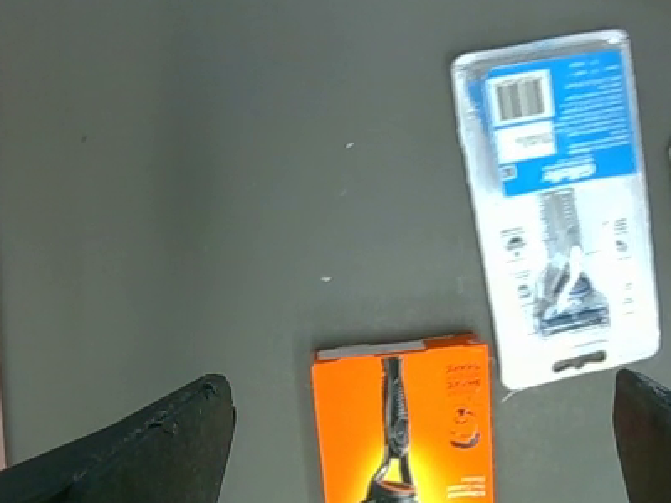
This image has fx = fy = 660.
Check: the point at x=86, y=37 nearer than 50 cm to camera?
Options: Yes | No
Yes
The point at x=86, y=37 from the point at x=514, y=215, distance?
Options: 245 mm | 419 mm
245 mm
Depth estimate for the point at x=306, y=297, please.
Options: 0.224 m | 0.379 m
0.379 m
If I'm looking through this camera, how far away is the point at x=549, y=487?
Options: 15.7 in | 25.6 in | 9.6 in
15.7 in
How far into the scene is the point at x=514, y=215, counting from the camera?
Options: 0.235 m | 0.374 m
0.374 m
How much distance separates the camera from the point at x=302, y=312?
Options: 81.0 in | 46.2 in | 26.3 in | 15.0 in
15.0 in
